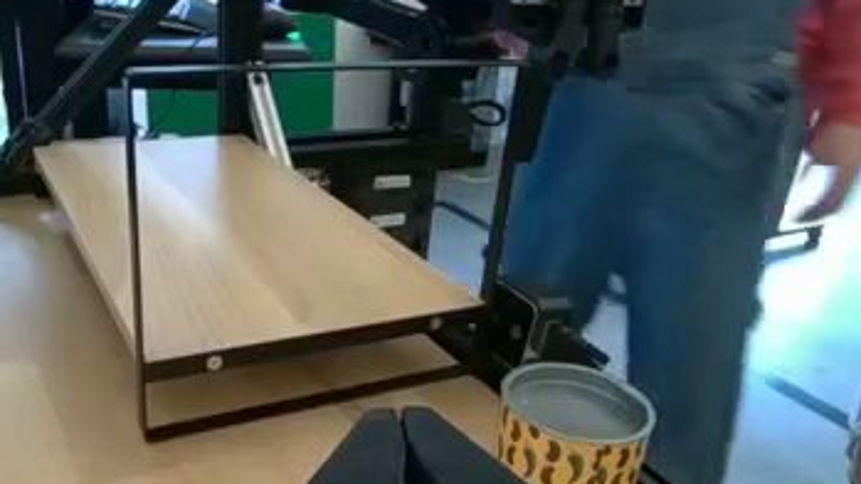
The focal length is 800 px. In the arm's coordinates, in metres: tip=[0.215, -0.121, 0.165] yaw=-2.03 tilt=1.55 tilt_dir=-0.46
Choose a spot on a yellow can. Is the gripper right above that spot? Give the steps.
Yellow can: at (573, 443)
Where the gripper would land: below the picture
Error right in the picture ≈ 0.100 m
Error up in the picture ≈ 0.184 m
Picture right, in the arm's axes = (cos(yaw), sin(yaw)) = (cos(-2.03), sin(-2.03)) = (-0.443, -0.896)
Picture up, in the arm's axes = (-sin(yaw), cos(yaw)) = (0.896, -0.443)
Move = error right × picture right + error up × picture up = 0.100 × (-0.443, -0.896) + 0.184 × (0.896, -0.443) = (0.121, -0.171) m
Target = tip + move = (0.215, -0.121) + (0.121, -0.171) = (0.336, -0.292) m
Length of the move = √(0.121² + (-0.171)²) = 0.209 m
Lined up (within 0.02 m)? 0.209 ≥ 0.02, so no
